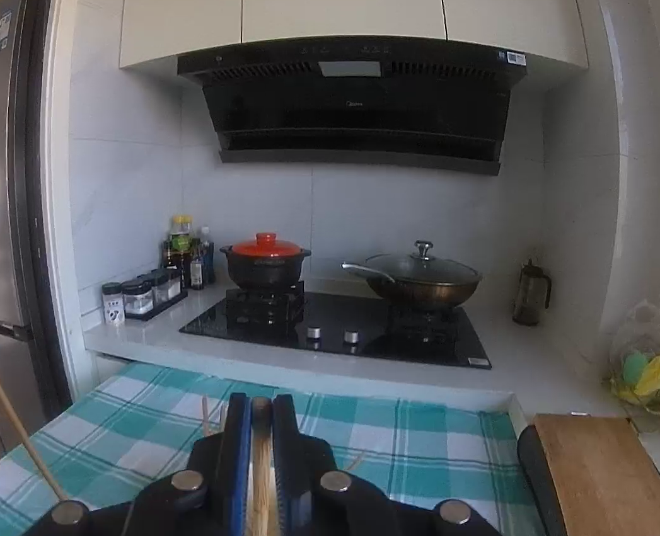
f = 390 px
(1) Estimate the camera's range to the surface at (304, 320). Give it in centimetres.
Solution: 103.2 cm
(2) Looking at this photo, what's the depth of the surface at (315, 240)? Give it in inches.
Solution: 51.5 in
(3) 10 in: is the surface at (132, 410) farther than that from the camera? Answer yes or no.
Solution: yes
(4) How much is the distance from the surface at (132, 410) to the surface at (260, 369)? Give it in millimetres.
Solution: 276 mm
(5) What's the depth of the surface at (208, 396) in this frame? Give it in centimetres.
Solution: 72.3 cm
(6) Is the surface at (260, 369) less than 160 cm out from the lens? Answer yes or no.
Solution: yes
